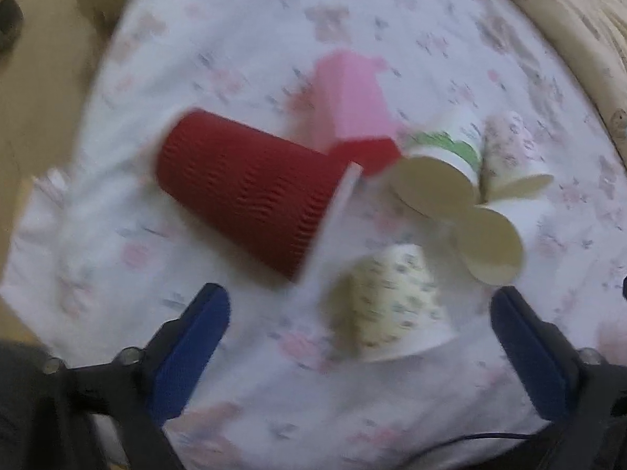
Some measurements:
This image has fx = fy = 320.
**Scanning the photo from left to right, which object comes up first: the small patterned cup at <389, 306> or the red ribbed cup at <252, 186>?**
the red ribbed cup

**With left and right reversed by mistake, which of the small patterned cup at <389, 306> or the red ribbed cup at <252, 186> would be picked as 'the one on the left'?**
the small patterned cup

